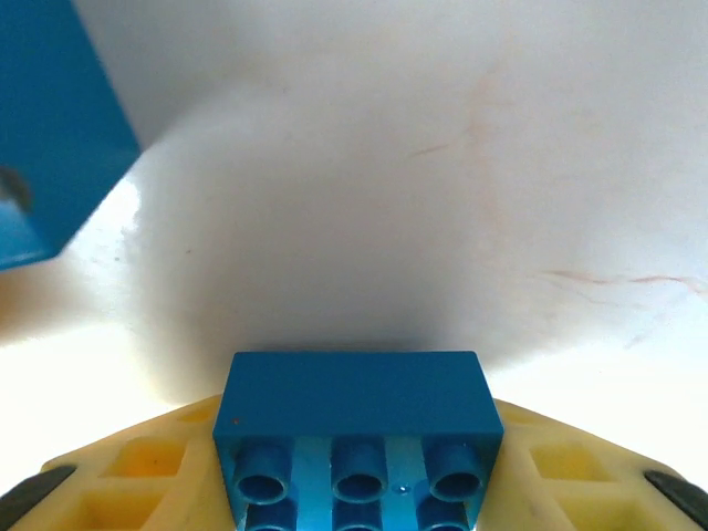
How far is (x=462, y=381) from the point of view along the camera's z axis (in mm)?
81

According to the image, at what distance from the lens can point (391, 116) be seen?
0.224ft

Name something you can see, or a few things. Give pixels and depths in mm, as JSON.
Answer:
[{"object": "lone blue brick", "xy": [356, 388], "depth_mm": 79}]

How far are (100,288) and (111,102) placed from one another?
0.113 feet

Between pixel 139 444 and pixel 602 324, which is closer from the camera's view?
pixel 139 444

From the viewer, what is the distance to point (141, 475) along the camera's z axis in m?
0.062

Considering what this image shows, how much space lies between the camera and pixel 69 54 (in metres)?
0.050

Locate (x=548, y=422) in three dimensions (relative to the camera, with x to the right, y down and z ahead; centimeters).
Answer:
(3.6, 2.8, 7.8)

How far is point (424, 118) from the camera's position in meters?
0.069

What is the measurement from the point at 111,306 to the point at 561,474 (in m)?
0.082

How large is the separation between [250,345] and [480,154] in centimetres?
5.8

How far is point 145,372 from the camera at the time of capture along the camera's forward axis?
0.089 m

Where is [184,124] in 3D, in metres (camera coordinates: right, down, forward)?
(-0.025, -0.021, 0.064)

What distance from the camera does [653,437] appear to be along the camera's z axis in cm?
13.2

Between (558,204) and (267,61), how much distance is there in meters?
0.057

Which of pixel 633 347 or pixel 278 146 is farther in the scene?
pixel 633 347

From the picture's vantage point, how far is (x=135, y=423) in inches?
3.79

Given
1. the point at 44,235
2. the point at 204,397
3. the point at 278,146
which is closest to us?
the point at 44,235
